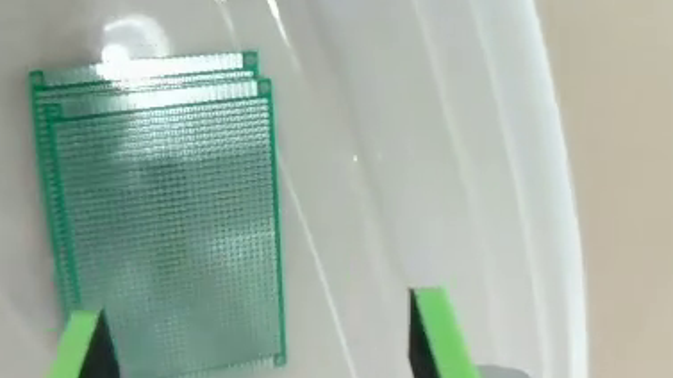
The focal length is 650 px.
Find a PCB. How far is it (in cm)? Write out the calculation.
Pixel: (163, 221)
Edge pixels: (48, 230), (279, 208)
Apparent size = √((279 - 48)² + (230 - 208)²) = 232 px
Actual size ≈ 8.7 cm
Depth = focal length × actual size / apparent size = 650 × 8.7 / 232 = 24.4 cm
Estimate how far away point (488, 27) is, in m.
0.16
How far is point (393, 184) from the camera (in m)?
0.27
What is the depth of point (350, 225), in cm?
26.2
